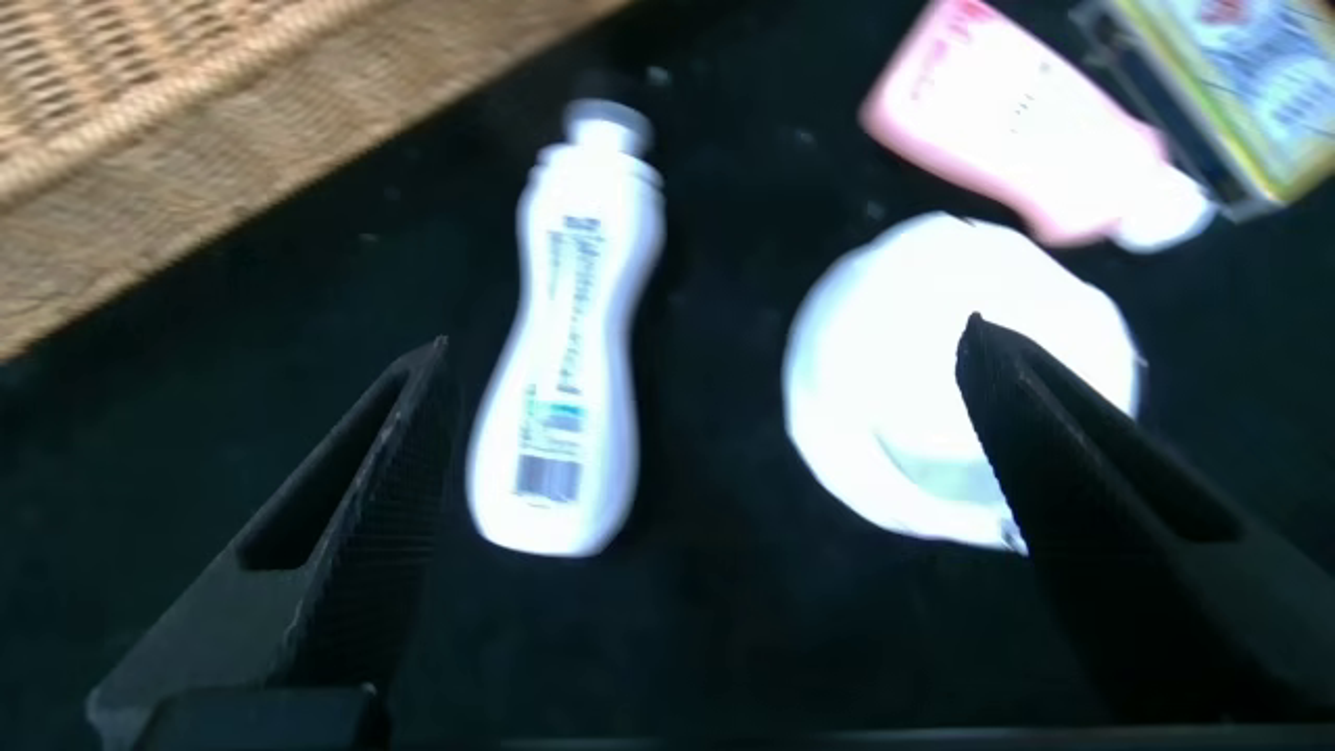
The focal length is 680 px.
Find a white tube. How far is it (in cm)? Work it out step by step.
Position in the image: (566, 355)
Endpoints: (542, 553), (598, 101)
Size in the image = √((598 - 542)² + (553 - 101)²) = 455 px
Real size ≈ 13.6 cm
Depth = focal length × real size / size in the image = 680 × 13.6 / 455 = 20.3 cm
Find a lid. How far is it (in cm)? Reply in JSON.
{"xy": [939, 386], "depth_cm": 20.2}
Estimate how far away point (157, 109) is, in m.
0.166
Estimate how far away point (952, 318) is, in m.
0.201
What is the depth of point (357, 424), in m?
0.109
